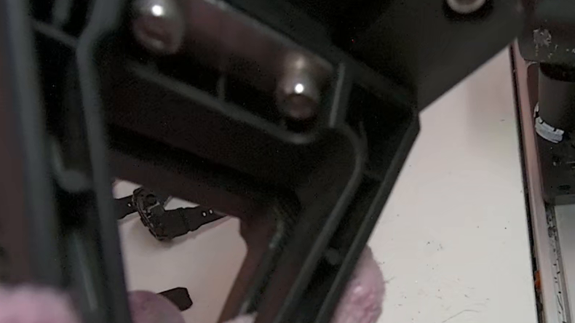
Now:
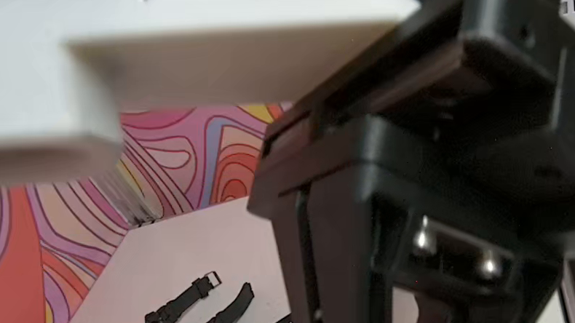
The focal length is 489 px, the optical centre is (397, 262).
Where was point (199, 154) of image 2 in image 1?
hidden
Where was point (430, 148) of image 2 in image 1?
moved
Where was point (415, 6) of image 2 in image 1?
out of view
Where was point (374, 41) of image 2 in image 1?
moved
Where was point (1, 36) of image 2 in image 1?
out of view
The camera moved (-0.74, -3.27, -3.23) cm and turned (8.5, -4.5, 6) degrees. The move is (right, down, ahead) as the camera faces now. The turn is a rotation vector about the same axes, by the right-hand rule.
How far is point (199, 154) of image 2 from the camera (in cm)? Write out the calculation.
Same point in image 1: hidden, so can't triangulate
Depth ~ 85.4 cm
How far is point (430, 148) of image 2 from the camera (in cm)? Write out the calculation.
Same point in image 1: it moved, so can't triangulate
Depth ~ 10.4 cm
